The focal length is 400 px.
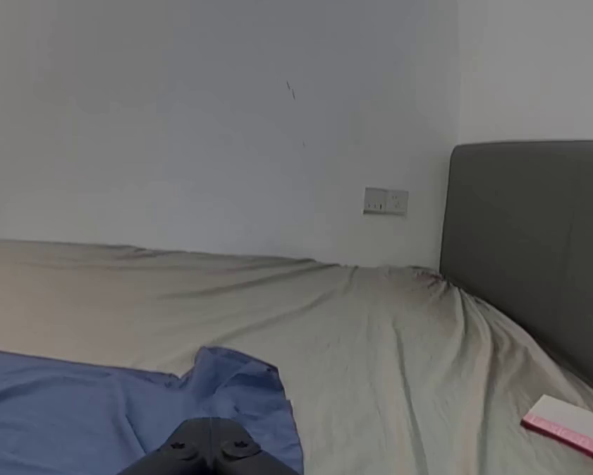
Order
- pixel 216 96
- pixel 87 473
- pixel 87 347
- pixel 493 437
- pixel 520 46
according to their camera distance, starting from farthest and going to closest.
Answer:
pixel 216 96
pixel 520 46
pixel 87 347
pixel 493 437
pixel 87 473

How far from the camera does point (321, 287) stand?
1.235 meters

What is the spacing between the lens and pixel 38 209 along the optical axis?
1424mm

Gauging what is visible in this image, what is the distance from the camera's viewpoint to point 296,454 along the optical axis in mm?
483

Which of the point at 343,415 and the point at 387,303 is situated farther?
the point at 387,303

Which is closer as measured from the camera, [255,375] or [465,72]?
[255,375]

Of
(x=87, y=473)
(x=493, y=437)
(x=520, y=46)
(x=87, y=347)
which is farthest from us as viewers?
(x=520, y=46)

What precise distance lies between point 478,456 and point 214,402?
16.01 inches

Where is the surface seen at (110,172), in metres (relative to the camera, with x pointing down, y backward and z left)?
(-0.262, -1.431, 0.718)

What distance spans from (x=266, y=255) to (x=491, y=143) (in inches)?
35.73

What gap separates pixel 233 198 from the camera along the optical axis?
1.495 m

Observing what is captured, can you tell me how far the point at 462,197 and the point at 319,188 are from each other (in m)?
0.533

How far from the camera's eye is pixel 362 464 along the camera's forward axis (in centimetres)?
47.8

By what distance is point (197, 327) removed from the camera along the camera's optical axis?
0.849m

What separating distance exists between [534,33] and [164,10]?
4.245ft

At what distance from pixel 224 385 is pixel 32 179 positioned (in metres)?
1.347

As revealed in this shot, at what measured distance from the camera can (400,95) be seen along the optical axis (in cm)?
148.3

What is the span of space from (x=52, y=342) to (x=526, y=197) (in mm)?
1208

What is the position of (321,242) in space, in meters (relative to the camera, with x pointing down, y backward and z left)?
(0.019, -1.555, -0.097)

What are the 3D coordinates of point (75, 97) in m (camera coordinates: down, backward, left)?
(-0.577, -1.360, 0.857)

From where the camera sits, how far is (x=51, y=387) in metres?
0.526

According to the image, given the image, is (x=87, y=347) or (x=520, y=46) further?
(x=520, y=46)

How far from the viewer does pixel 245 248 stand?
60.33 inches
